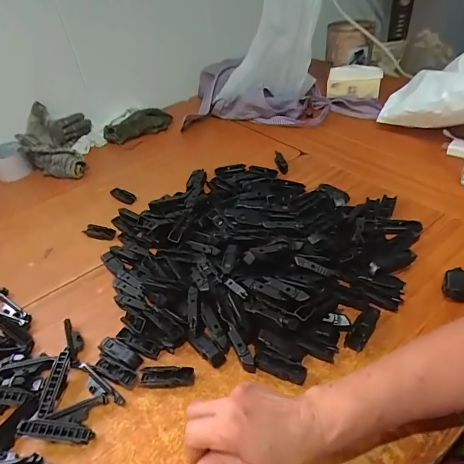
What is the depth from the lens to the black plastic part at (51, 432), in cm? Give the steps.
Opposite edges: (17, 427), (95, 434)
True size across the view: about 8.5 cm
Apparent size = sqrt((95 - 17)^2 + (434 - 427)^2) = 78 px
Focal length: about 370 px
Depth = focal length * true size / apparent size = 370 * 8.5 / 78 = 40.3 cm
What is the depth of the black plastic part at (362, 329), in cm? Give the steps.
Opposite edges: (374, 307), (350, 348)
True size across the view: about 6.0 cm
Apparent size = sqrt((374 - 350)^2 + (348 - 307)^2) = 48 px
Depth = focal length * true size / apparent size = 370 * 6.0 / 48 = 46.2 cm
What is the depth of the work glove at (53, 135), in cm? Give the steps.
Opposite edges: (15, 137), (82, 155)
True size across the view: about 16.4 cm
Apparent size = sqrt((82 - 15)^2 + (155 - 137)^2) = 69 px
Depth = focal length * true size / apparent size = 370 * 16.4 / 69 = 87.9 cm
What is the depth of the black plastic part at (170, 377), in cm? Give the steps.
Opposite edges: (140, 376), (195, 376)
True size across the view: about 6.6 cm
Apparent size = 195 - 140 = 55 px
Depth = focal length * true size / apparent size = 370 * 6.6 / 55 = 44.4 cm
